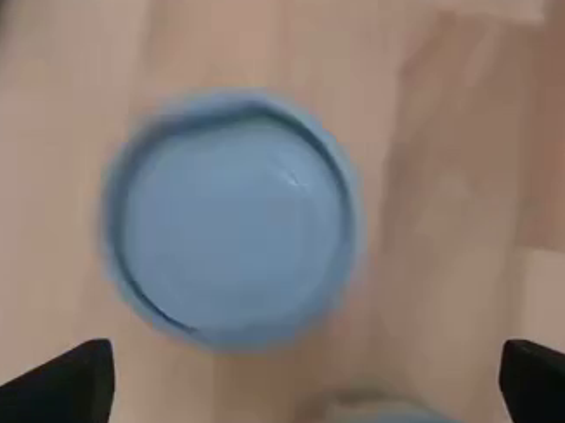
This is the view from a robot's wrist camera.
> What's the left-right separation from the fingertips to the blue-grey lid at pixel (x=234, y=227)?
1.7 centimeters left.
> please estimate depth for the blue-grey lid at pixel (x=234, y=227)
Roughly 13.8 centimeters.
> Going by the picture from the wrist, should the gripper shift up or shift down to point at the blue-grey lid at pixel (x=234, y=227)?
Up.
